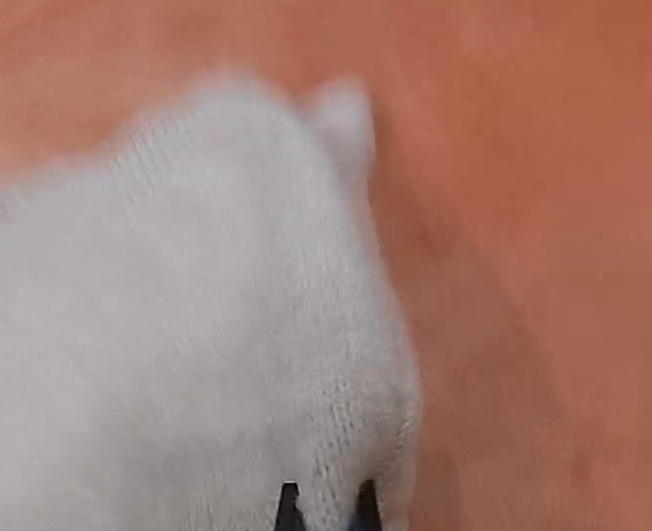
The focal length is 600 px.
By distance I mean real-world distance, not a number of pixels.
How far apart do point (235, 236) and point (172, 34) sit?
25.4 centimetres

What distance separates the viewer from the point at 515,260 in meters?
0.185

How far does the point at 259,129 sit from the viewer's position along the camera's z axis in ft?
0.776

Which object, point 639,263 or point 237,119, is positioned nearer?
point 639,263

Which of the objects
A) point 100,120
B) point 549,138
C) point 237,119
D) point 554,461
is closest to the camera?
point 554,461

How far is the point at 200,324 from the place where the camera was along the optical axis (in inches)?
7.50

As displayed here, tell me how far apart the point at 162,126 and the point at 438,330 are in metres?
0.162

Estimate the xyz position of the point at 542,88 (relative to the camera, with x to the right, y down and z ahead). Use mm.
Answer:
(87, -74, 227)

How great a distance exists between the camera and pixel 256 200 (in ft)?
0.695

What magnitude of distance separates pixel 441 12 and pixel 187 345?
21.1 centimetres

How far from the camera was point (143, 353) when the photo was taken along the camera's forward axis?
194 mm

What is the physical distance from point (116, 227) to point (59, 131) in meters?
0.184

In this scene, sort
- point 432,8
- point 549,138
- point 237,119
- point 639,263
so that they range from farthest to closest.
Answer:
point 432,8 > point 237,119 > point 549,138 > point 639,263

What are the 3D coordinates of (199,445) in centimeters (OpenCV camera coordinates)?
(-3.6, 5.1, 16.4)

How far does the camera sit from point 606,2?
0.248 metres

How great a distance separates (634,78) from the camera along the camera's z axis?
213 millimetres

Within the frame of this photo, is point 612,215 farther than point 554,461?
Yes

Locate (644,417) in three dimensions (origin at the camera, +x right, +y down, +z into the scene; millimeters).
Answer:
(86, 38, 141)

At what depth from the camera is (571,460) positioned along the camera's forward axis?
143 millimetres

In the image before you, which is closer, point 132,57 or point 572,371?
point 572,371

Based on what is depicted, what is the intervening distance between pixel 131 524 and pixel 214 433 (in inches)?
1.53

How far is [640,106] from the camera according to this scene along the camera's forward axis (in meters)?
0.203

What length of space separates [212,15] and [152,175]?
0.637ft
